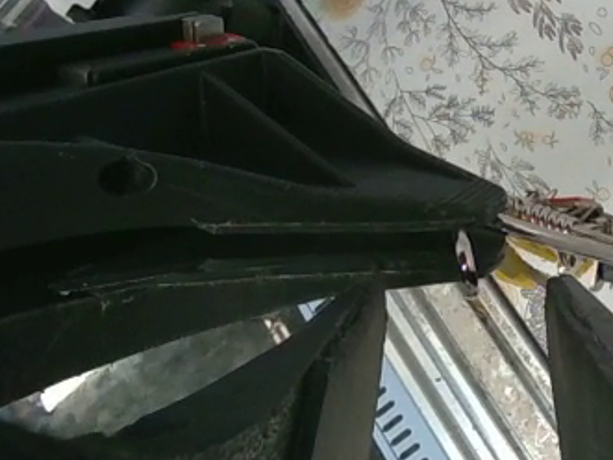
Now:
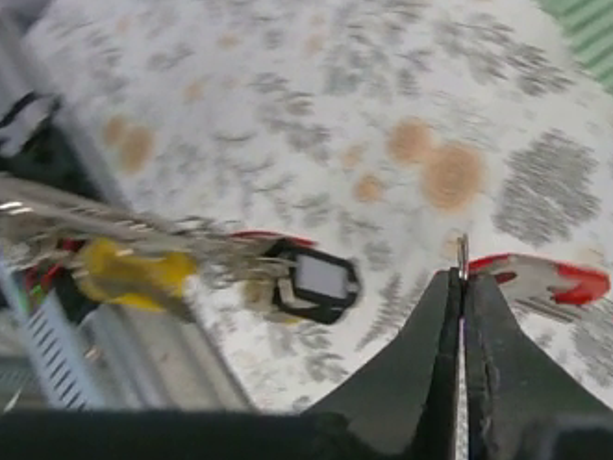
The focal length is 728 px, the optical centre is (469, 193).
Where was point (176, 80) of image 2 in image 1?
out of view
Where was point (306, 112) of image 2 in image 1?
out of view
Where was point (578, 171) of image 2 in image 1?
out of view
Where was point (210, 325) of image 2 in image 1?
hidden
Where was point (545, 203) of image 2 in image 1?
out of view
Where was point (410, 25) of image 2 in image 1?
out of view
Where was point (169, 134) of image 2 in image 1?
out of view
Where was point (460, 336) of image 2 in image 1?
on the gripper
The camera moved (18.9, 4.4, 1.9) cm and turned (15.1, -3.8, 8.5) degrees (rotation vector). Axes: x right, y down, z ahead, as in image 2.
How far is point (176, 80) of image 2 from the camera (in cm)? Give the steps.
Match in image 1: out of view, so can't triangulate
Depth by eye ≈ 56.2 cm
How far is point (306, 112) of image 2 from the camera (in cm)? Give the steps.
Match in image 1: out of view, so can't triangulate
Depth by eye ≈ 48.3 cm
